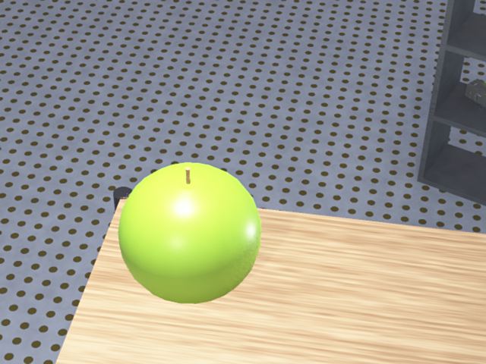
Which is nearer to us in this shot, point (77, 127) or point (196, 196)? Point (196, 196)
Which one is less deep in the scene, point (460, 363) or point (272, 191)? Point (460, 363)
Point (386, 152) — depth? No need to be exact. 2.7 metres
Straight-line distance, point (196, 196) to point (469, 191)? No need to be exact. 2.2 metres
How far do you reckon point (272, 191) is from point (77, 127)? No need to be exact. 0.6 metres
